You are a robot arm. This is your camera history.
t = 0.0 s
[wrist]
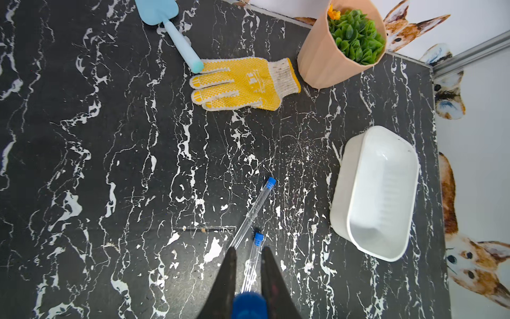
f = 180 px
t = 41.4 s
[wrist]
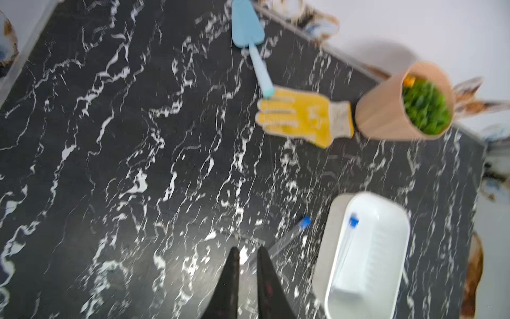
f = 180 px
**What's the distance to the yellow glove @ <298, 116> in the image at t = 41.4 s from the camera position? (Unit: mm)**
Measured from the camera, the yellow glove @ <298, 116> in the image at t = 41.4 s is 387 millimetres away.

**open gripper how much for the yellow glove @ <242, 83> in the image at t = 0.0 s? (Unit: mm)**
The estimated width of the yellow glove @ <242, 83> in the image at t = 0.0 s is 102 millimetres.

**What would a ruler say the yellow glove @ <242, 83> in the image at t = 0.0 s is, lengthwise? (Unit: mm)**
Measured end to end, the yellow glove @ <242, 83> in the image at t = 0.0 s is approximately 233 millimetres.

